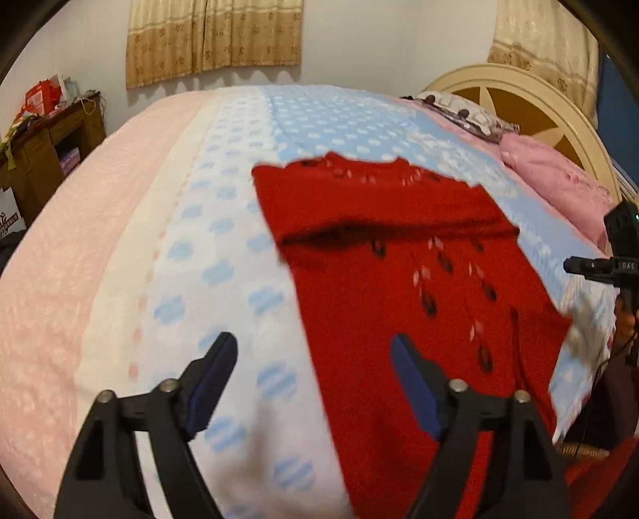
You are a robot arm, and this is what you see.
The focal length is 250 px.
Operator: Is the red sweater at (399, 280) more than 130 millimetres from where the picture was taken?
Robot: yes
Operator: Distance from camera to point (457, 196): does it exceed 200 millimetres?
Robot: yes
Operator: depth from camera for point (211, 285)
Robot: 211 millimetres
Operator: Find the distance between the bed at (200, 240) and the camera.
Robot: 247 millimetres
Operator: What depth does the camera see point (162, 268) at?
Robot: 215 millimetres
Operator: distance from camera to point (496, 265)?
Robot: 264 millimetres
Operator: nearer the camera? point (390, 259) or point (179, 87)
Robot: point (390, 259)
